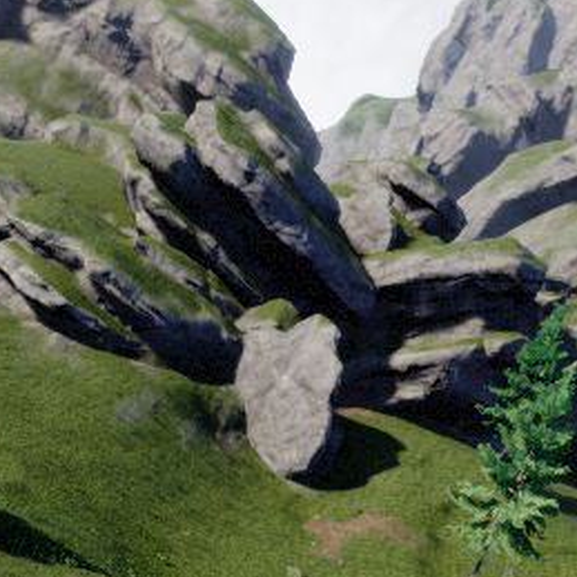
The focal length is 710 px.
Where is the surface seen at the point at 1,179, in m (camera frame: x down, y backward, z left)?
(-6.70, -47.14, 18.42)

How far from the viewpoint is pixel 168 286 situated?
42.5m

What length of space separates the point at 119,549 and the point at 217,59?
49.6m

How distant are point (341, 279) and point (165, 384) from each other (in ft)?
44.7

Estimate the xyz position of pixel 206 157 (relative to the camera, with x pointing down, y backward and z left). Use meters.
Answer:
(-7.72, -44.87, 5.01)

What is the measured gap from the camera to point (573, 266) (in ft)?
203

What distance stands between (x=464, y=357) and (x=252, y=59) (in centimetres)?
3842

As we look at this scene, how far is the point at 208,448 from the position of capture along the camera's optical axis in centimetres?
3689

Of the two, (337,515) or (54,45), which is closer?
(337,515)

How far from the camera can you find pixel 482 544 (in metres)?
28.2

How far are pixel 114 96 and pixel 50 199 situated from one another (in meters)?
27.8

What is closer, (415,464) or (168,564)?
(168,564)

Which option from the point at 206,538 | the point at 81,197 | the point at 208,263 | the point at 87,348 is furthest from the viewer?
the point at 81,197

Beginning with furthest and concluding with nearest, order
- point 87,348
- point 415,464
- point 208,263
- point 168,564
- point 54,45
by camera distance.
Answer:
point 54,45 > point 208,263 > point 415,464 > point 87,348 > point 168,564

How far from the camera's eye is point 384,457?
41234mm

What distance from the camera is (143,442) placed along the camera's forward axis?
111 ft

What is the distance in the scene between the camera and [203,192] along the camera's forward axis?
4565cm

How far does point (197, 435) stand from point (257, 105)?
38209 millimetres

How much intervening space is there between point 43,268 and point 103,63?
117 feet

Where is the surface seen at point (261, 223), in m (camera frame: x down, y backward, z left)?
(-3.68, -44.22, 1.62)

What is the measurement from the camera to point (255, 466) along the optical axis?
38.3 meters

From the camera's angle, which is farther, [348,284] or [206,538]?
[348,284]

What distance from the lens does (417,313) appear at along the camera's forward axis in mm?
47286
